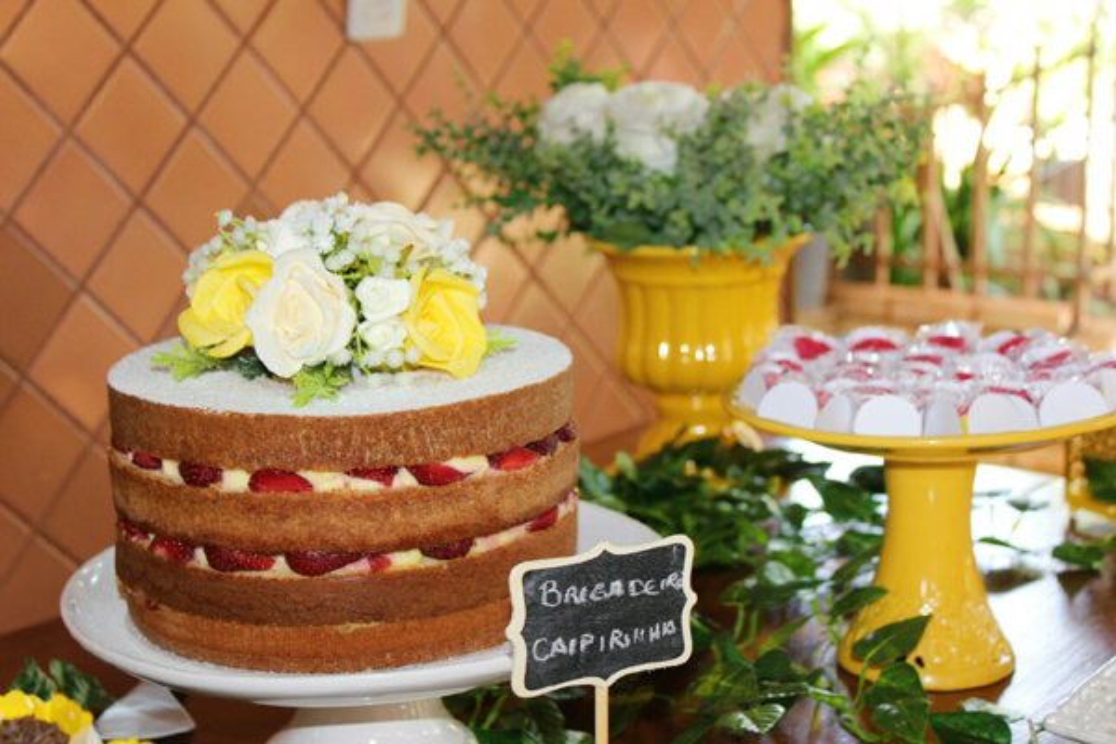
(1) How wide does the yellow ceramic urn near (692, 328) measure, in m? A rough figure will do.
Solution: 0.17
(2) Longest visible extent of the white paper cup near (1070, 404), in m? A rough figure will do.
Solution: 0.04
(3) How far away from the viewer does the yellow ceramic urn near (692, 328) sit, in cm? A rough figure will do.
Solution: 153
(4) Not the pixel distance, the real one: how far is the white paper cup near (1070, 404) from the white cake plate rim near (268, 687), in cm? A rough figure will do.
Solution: 51
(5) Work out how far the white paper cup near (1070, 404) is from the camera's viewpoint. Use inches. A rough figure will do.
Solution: 45
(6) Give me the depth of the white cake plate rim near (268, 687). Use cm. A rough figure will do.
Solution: 98
